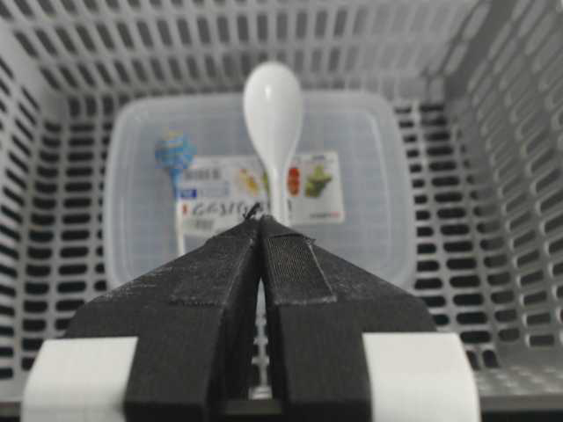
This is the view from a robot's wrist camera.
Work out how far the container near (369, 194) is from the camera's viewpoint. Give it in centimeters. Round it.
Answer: I'd estimate 39 cm.
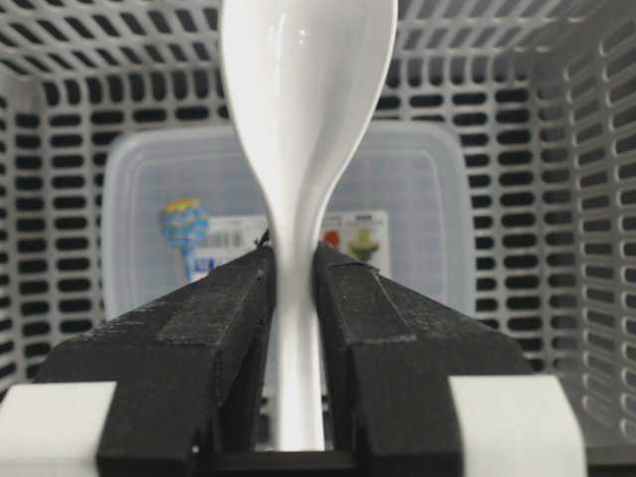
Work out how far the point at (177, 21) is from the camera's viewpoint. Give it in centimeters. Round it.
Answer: I'd estimate 37 cm.
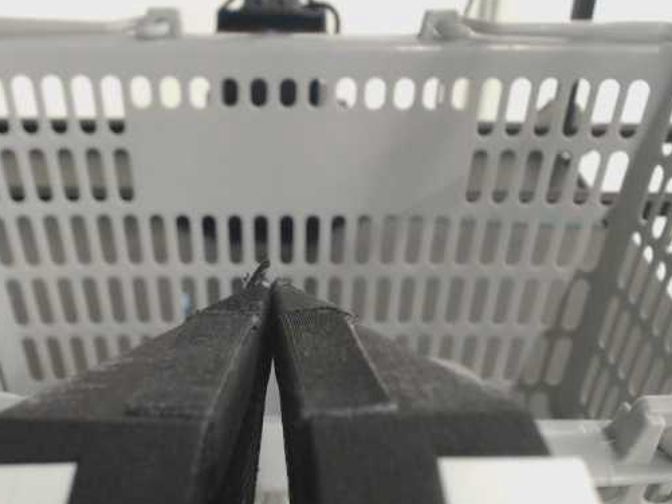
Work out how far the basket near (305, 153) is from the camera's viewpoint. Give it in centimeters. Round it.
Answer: I'd estimate 48 cm.
